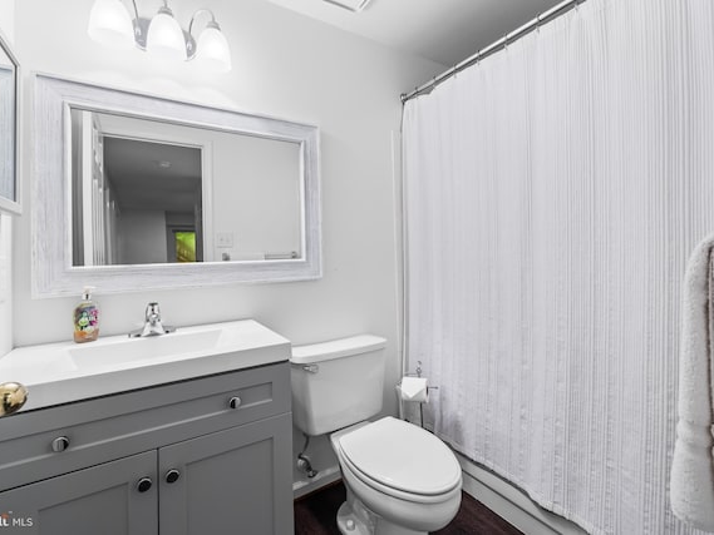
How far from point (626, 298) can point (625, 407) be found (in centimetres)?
35

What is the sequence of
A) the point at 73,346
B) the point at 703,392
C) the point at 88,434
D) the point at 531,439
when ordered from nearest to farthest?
the point at 703,392, the point at 88,434, the point at 73,346, the point at 531,439

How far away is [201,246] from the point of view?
4.73 ft

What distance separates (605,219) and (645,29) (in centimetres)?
56

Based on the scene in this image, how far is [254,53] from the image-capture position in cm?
155

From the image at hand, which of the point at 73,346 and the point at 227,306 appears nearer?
the point at 73,346

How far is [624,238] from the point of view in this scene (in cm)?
108

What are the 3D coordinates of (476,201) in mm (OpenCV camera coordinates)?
(545, -305, 1564)

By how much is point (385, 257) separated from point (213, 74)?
1.21 m

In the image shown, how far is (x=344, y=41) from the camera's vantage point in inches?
71.0

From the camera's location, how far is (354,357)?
155cm

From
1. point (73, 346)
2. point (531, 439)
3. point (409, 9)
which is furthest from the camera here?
point (409, 9)

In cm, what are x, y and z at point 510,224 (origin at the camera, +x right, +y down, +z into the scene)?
(64, -18, 142)

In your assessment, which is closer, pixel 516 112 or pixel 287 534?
pixel 287 534

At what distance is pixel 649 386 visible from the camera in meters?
1.03

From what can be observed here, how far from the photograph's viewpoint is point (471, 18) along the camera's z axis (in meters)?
1.71

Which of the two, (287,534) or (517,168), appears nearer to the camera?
(287,534)

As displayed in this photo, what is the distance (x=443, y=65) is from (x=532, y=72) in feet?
3.31

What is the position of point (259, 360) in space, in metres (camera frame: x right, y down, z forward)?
(-0.32, 0.30, 1.10)

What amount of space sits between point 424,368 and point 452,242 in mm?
707

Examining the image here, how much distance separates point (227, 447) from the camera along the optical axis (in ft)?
3.44

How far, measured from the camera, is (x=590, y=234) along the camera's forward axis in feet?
3.84

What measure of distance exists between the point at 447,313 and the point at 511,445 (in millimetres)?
619
